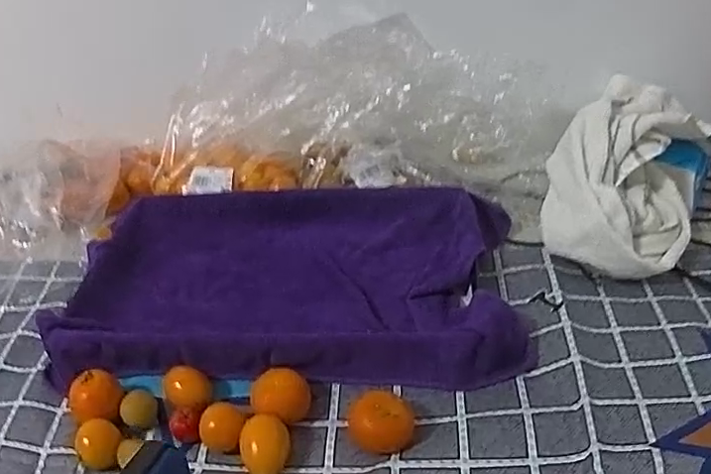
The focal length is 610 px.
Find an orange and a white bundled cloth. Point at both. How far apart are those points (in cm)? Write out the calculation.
Orange: at (281, 394), depth ≈ 37.9 cm
White bundled cloth: at (617, 210), depth ≈ 48.6 cm
Difference in the image plane ≈ 27.8 cm
Depth difference = 48.6 - 37.9 = 10.7 cm
Straight-line distance = √(difference in the image plane² + depth difference²) = √(27.8² + 10.7²) = 29.8 cm
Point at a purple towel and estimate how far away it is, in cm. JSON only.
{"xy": [346, 286], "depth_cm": 49.5}
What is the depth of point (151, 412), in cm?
37.8
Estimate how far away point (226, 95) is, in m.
0.63
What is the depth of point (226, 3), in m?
0.60
